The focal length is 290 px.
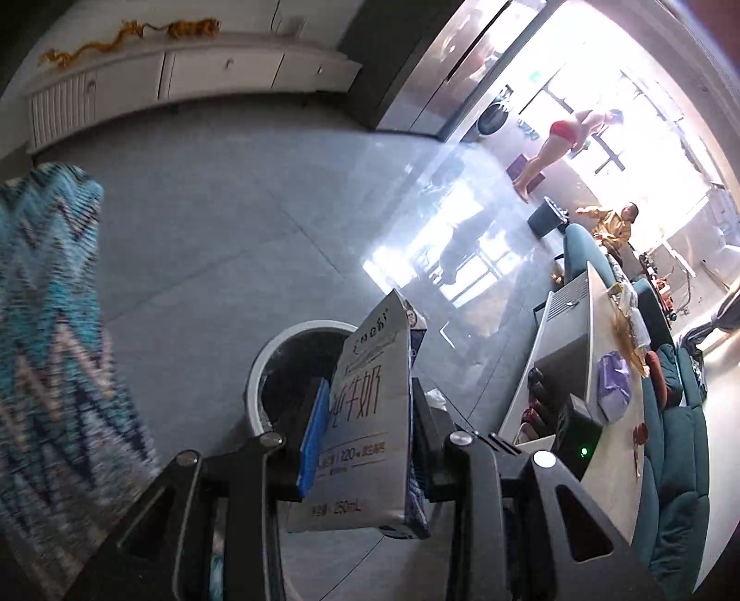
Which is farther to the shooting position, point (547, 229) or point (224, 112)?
point (547, 229)

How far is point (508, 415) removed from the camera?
71.1 cm

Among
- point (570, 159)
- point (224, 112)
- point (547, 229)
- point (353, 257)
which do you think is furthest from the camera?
point (570, 159)

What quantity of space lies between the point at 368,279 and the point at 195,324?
0.530 m

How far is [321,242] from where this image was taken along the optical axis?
87.9cm

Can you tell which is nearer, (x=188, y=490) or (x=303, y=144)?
(x=188, y=490)

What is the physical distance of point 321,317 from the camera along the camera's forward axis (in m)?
0.745

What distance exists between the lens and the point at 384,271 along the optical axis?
952 millimetres

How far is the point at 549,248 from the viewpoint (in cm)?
217.3

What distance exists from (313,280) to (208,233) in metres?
0.341

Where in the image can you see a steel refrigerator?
[458, 65]

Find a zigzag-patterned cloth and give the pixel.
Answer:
[51,333]

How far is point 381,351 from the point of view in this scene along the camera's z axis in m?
0.118

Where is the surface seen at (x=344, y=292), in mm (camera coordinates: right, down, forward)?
(-62, -56, 827)

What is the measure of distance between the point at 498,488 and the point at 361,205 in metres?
1.134

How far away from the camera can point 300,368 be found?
469 mm

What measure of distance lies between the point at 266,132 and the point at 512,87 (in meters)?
2.790

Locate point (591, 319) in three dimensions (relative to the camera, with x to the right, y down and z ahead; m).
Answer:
(0.701, 0.023, 0.681)

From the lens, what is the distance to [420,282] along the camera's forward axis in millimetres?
1014
